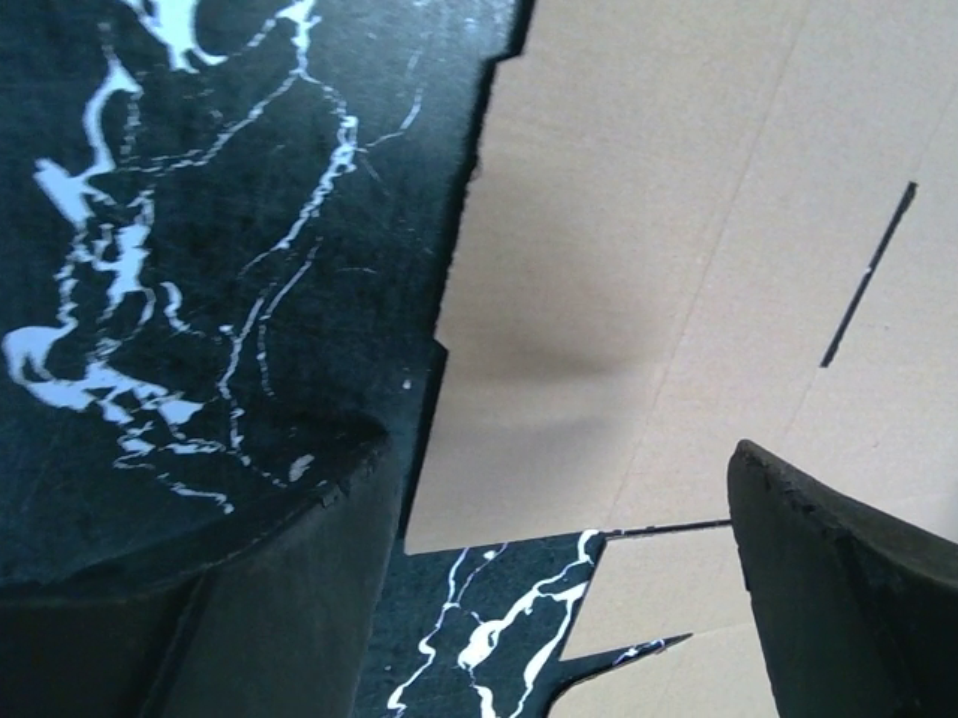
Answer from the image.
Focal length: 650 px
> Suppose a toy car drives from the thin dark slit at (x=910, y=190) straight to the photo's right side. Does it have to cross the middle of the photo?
no
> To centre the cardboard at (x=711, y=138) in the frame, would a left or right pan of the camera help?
right
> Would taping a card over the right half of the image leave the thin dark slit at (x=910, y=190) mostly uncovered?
no
